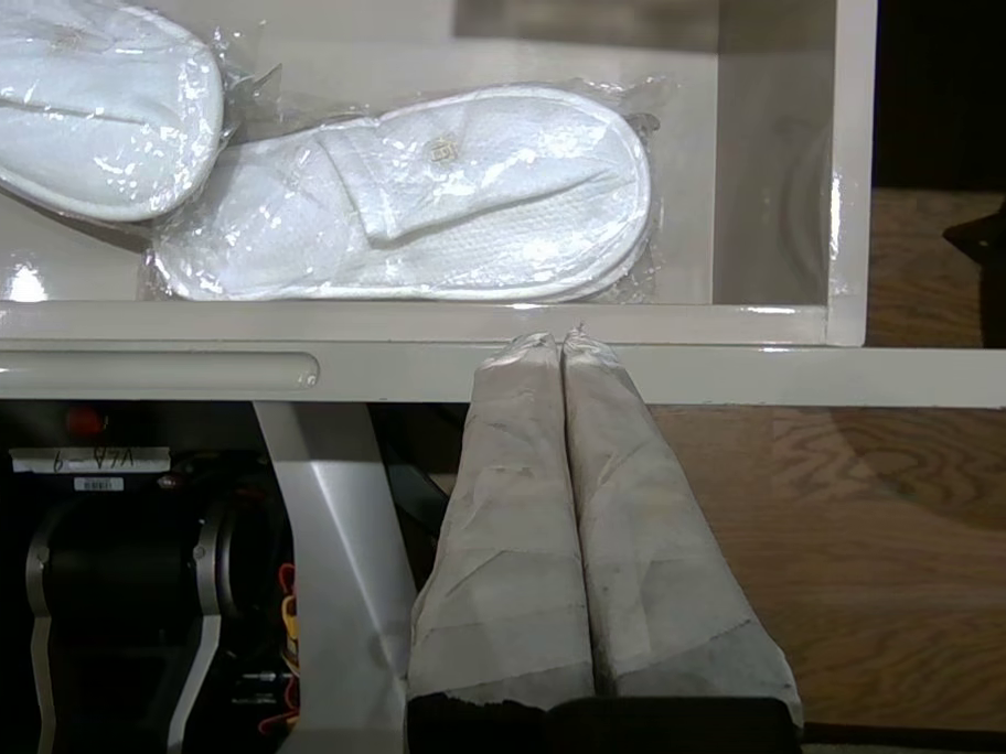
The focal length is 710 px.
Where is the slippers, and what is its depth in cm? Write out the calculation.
Position in the image: (405, 198)
Opposite edges: (202, 192), (651, 193)
Size in pixels = √((651 − 202)² + (193 − 192)²) = 449 px
Physical size ≈ 23.4 cm
Depth = focal length × physical size / size in pixels = 710 × 23.4 / 449 = 37.0 cm
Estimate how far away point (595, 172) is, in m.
0.362
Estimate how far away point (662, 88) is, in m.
0.395
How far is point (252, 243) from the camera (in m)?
0.367
